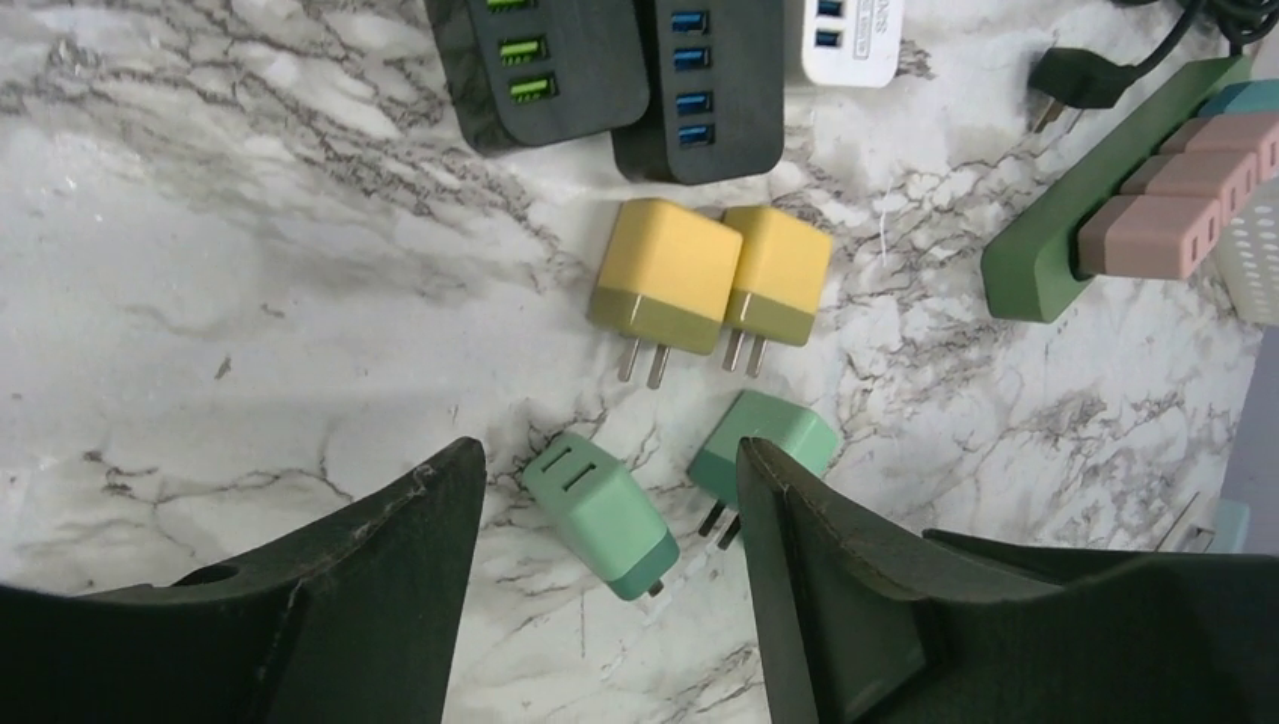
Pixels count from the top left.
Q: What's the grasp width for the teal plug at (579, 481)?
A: 2.8 cm
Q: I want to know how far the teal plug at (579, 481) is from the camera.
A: 20.4 cm
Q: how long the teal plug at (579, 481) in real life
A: 6.1 cm
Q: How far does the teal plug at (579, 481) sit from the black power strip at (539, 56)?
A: 12.2 cm
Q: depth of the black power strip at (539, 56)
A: 17.2 cm
